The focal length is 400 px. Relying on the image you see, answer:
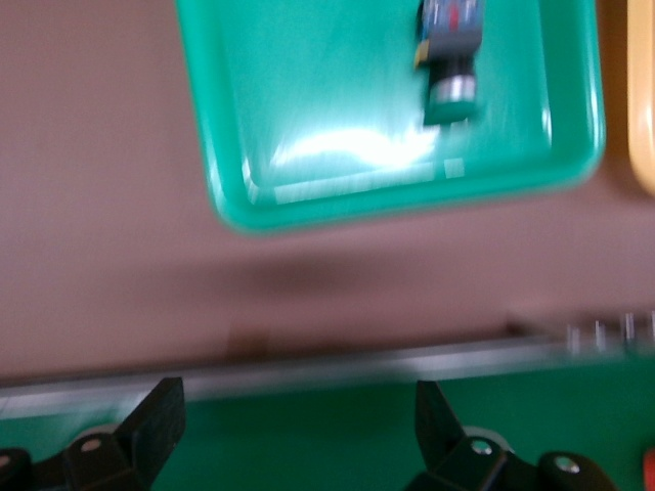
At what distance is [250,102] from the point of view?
0.268 m

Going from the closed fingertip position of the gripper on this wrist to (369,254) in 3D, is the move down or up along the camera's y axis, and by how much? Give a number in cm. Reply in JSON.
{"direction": "up", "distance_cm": 5.5}

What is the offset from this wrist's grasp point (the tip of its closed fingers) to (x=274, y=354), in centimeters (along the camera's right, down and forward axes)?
(-2.9, 1.7, 12.1)

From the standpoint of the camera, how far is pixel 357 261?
0.910 feet

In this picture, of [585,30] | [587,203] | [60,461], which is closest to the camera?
[60,461]

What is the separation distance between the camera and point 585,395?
0.210m

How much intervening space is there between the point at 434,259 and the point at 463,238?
0.080 ft

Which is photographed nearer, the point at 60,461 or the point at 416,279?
the point at 60,461

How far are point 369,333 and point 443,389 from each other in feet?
0.262

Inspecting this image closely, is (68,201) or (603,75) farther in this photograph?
(68,201)

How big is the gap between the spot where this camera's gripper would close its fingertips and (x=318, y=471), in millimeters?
82

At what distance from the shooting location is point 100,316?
0.931ft

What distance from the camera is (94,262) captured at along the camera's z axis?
280mm

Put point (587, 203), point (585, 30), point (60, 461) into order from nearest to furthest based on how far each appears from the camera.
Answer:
point (60, 461) < point (585, 30) < point (587, 203)

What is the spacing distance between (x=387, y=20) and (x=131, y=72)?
0.580ft

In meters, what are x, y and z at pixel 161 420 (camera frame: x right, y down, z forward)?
(-0.055, 0.057, 0.129)

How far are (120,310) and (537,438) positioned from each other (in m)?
0.279

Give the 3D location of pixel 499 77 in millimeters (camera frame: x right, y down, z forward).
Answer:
(114, -114, 264)

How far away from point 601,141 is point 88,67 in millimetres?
341

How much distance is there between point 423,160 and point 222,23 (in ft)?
0.536

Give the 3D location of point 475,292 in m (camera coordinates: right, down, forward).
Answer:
(0.102, 0.032, 0.278)

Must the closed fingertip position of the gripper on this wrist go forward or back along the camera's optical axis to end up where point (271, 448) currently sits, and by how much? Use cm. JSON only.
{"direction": "forward", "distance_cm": 5.2}

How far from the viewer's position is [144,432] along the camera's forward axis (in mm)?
118

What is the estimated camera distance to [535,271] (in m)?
0.276

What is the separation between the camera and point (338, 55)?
10.41 inches

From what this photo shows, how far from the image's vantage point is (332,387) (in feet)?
0.701
